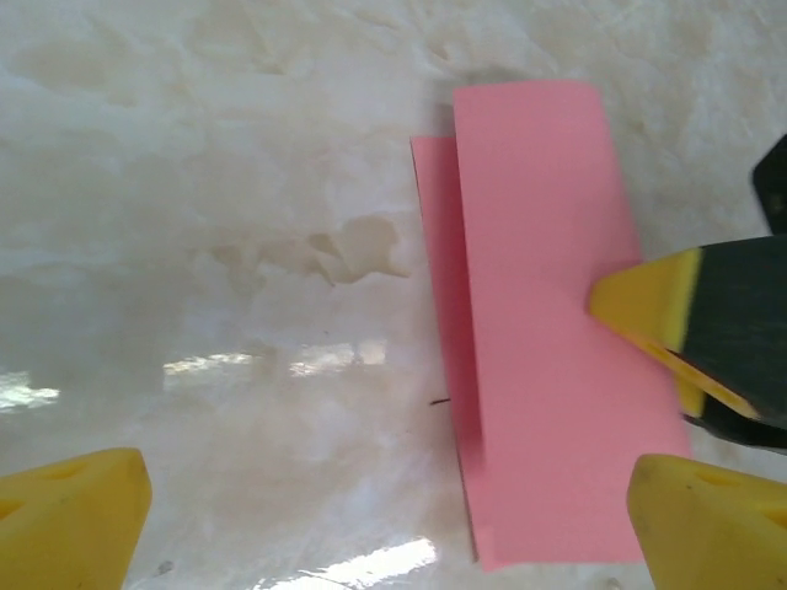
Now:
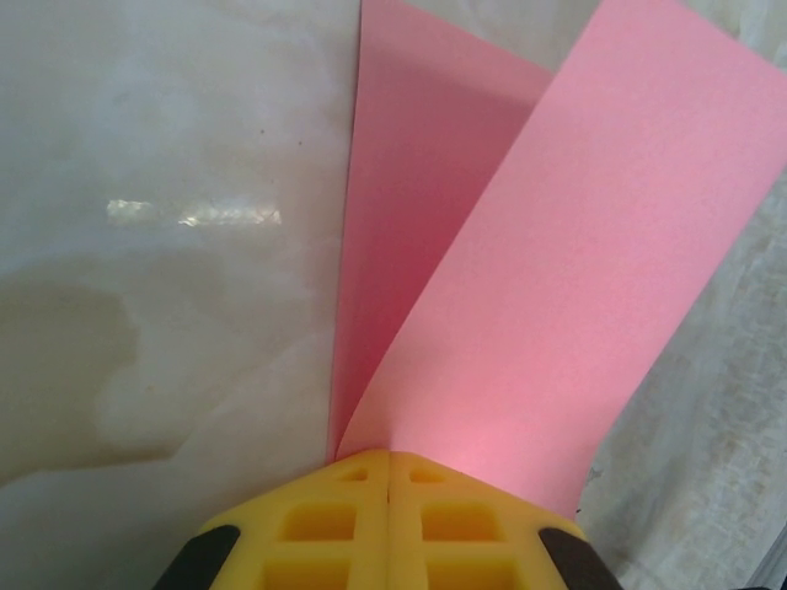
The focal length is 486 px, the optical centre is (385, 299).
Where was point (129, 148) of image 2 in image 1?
[394, 182]
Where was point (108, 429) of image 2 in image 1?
[392, 263]
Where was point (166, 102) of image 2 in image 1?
[401, 170]
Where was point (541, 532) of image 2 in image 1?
on the gripper
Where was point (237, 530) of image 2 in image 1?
on the gripper
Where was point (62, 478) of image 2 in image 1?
[381, 275]
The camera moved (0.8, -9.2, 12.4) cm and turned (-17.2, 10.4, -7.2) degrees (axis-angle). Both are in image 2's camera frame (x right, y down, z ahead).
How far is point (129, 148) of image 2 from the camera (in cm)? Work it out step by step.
Match in image 1: (394, 182)
Lens distortion: small
Without the rotation = (394, 182) rotated by (17.2, -10.4, 7.2) degrees = (327, 4)
Parallax in x = 327 − 129 = 198 px
Pixels from centre = 327 − 385 = -58 px
Depth = (focal length × move right − pixels from centre × move ahead) / parallax = (486 × 0.8 − (-58) × 12.4) / 198 = (388.8 − (-719.2)) / 198 = 1108 / 198 = 5.6 cm
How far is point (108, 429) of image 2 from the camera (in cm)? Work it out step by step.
Match in image 1: (392, 263)
Lens distortion: small
Without the rotation = (392, 263) rotated by (17.2, -10.4, 7.2) degrees = (315, 102)
Parallax in y = 102 − 429 = -327 px
Pixels from centre = 102 − 299 = -197 px
Depth = (focal length × move down − pixels from centre × move ahead) / parallax = (486 × (-9.2) − (-197) × 12.4) / (-327) = (-4471.2 − (-2442.8)) / (-327) = -2028.4 / (-327) = 6.2 cm
